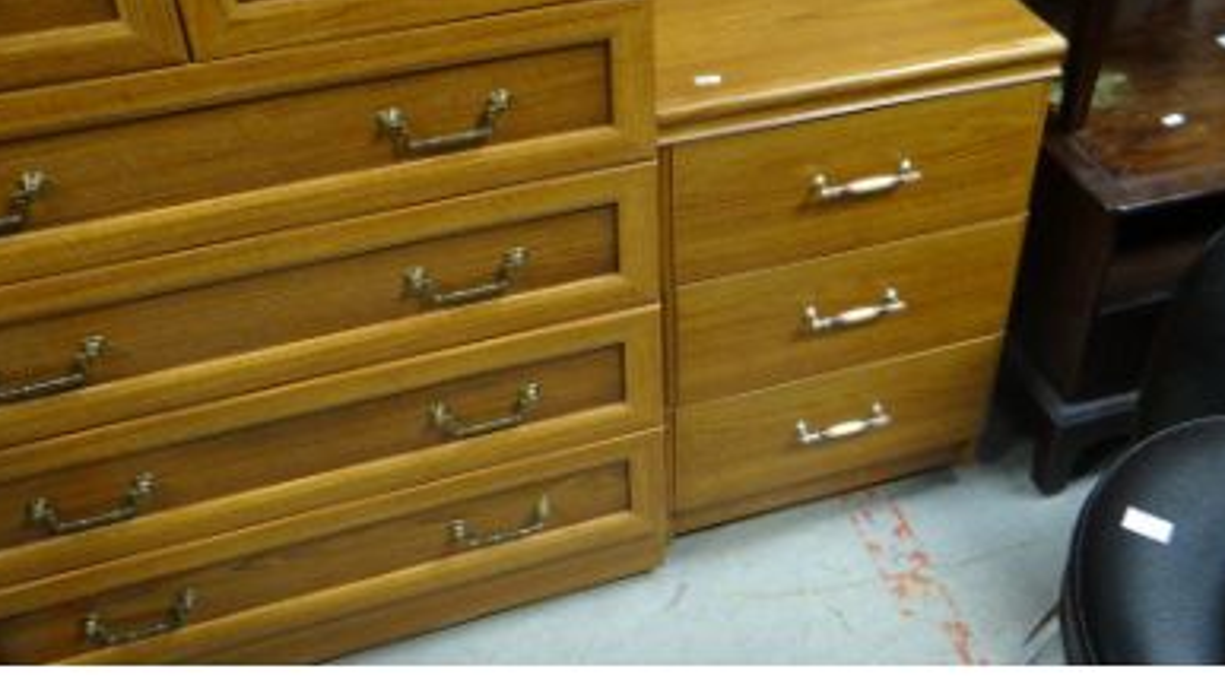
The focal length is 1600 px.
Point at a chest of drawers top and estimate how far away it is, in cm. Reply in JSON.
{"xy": [823, 14], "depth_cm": 176.1}
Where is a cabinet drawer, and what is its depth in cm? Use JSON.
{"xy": [325, 565], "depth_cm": 172.6}
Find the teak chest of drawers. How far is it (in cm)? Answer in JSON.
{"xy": [833, 198], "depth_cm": 170.7}
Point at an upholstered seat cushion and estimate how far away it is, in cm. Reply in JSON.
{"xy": [1182, 543], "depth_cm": 131.3}
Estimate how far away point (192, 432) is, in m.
1.564
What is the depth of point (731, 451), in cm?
187.6
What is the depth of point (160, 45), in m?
1.350
